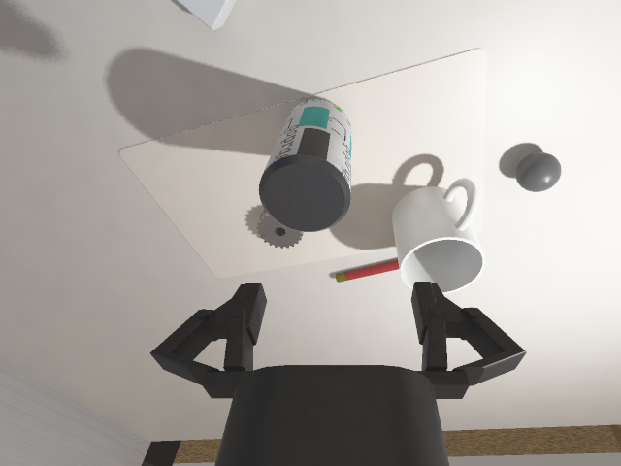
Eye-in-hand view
Q: How far is it from the mug near (434, 223) over to the can near (310, 169)? Reply in plain English.
A: Close to 15.2 cm.
Q: The mug near (434, 223) closer than 65 cm to the lens?
A: yes
Q: distance camera the ball near (538, 172)
Reply in plain English.
A: 27.6 cm from the camera.
Q: Depth-wise, the spot at (131, 305) or the gear near (277, 233): which comes first? Reply in plain English.
A: The gear near (277, 233) sits closer.
